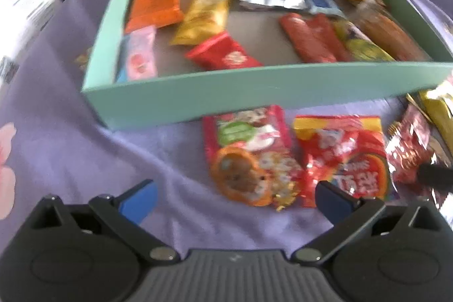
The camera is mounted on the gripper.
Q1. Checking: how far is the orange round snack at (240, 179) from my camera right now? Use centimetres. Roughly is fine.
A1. 17 cm

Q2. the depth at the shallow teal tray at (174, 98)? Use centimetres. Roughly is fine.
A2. 18 cm

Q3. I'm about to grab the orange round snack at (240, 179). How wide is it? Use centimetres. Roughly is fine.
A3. 5 cm

